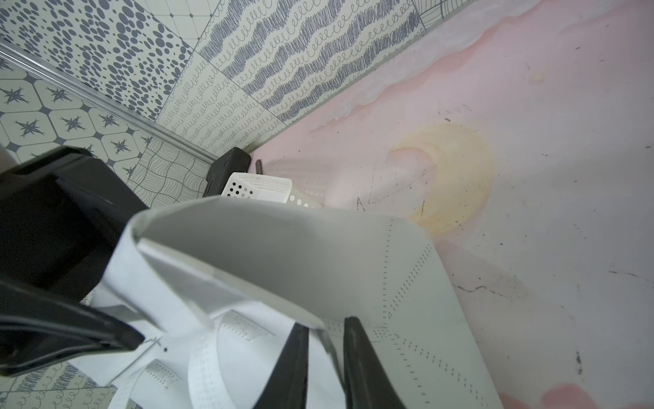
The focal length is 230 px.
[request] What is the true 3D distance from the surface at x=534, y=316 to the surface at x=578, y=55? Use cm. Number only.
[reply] 23.8
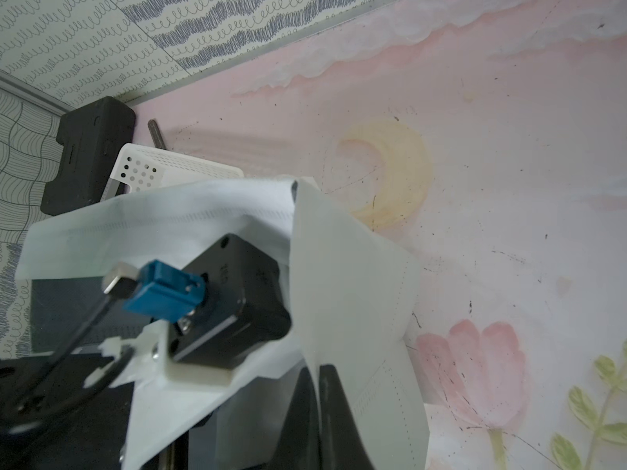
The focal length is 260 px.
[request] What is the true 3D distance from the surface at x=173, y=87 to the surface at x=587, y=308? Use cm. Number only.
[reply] 78.3
